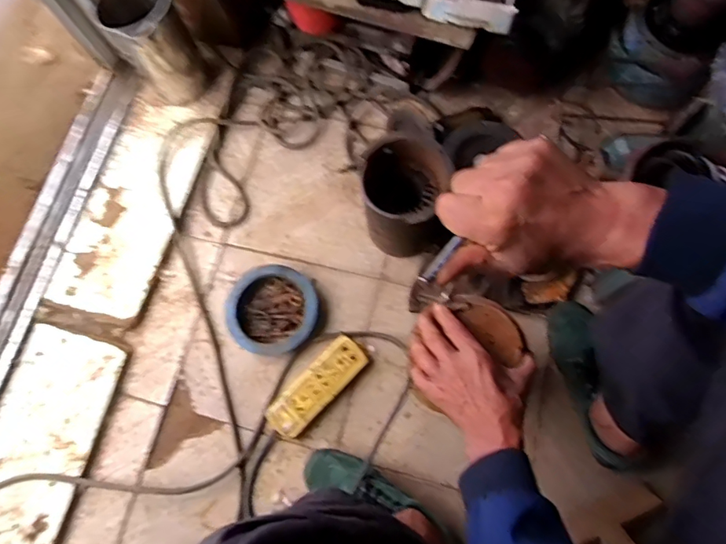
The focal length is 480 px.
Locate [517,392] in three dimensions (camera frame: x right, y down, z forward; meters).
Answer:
(0.172, 0.135, 0.538)

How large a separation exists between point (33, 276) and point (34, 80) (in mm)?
447

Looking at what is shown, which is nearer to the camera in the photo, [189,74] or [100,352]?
[100,352]

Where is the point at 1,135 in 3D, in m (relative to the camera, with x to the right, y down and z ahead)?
(-0.756, -0.286, 1.006)

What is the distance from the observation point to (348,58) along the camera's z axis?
3.333 feet

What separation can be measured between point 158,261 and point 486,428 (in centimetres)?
69.7

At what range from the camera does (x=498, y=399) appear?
52.1cm

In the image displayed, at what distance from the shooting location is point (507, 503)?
424 mm

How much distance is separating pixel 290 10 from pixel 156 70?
28.7 centimetres

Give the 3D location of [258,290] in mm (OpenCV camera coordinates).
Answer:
(-193, 35, 888)

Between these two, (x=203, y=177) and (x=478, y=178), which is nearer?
(x=478, y=178)

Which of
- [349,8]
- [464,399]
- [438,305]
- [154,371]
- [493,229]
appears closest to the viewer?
[493,229]

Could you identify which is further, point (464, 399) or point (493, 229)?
point (464, 399)

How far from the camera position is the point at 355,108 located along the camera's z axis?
0.994m

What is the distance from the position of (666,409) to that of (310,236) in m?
0.627

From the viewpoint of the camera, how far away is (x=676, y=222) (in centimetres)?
31.1

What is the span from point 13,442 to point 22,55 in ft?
2.652

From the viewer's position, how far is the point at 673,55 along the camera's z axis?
2.870 feet

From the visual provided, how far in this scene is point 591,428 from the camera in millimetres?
711

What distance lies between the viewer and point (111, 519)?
2.689 ft

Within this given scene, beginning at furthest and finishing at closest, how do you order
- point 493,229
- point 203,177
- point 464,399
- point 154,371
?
point 203,177 > point 154,371 > point 464,399 > point 493,229

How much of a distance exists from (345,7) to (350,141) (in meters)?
0.250

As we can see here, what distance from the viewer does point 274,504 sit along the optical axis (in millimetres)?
798
